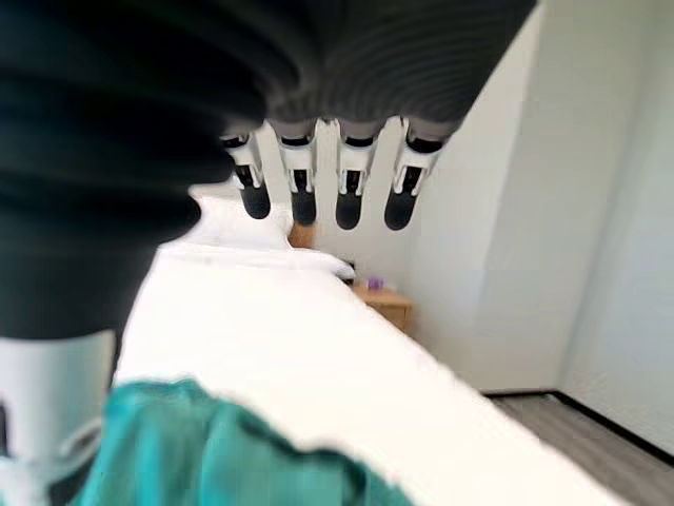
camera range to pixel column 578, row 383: 5 feet
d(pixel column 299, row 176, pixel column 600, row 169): 5 feet
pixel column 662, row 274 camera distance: 4 feet
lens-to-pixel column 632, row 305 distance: 4 feet
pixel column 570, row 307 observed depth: 5 feet
